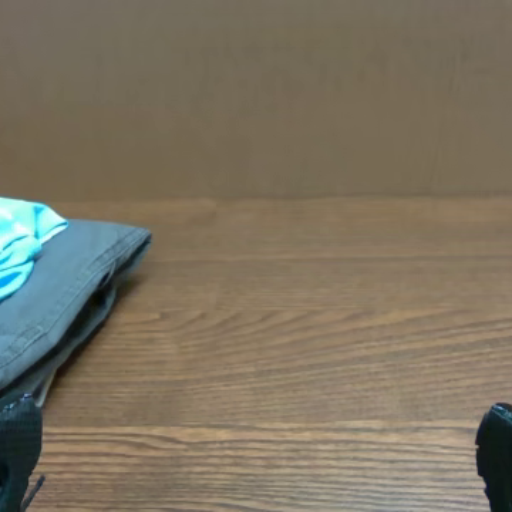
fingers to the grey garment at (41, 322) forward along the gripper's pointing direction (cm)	18.1
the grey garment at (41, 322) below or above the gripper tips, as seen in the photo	above
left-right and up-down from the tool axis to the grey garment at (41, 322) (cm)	left by 14.5 and down by 9.8
